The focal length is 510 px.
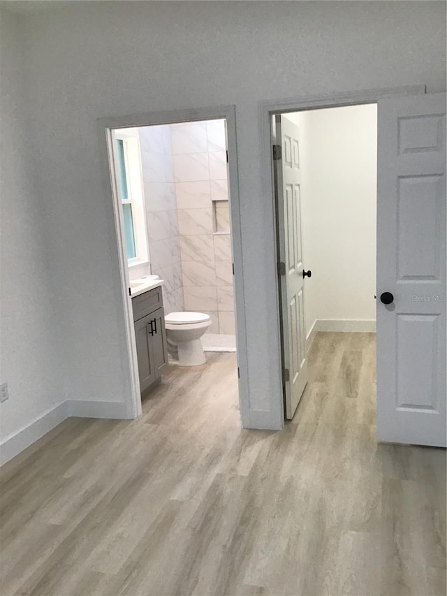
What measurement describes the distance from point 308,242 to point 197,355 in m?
1.64

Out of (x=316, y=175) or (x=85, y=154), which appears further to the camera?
(x=316, y=175)

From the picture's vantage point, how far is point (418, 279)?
9.33 feet

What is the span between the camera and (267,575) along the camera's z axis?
2.10 metres

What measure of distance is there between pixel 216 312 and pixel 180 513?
10.9 feet

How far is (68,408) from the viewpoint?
3.82 metres

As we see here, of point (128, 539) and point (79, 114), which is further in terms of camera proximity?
point (79, 114)

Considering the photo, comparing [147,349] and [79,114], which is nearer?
[79,114]

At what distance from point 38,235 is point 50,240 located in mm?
98

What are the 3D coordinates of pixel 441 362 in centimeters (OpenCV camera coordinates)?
(124, 37, 289)

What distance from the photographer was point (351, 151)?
533 cm

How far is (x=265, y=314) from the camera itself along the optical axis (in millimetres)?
3264

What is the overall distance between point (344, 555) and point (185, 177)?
14.0 feet

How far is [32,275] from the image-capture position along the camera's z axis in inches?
137

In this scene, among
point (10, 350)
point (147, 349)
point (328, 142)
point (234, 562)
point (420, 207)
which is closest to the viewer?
point (234, 562)

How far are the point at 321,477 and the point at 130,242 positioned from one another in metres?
2.95

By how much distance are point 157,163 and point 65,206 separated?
6.17 ft

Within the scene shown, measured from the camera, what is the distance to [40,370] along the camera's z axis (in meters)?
3.54

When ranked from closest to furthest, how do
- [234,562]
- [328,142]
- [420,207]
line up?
[234,562]
[420,207]
[328,142]

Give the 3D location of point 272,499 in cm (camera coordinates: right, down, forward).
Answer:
(25, 104, 262)

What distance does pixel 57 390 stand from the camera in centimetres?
373

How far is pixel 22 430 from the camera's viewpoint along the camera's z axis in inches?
131

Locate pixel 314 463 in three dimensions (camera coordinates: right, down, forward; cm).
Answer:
(53, 96, 294)
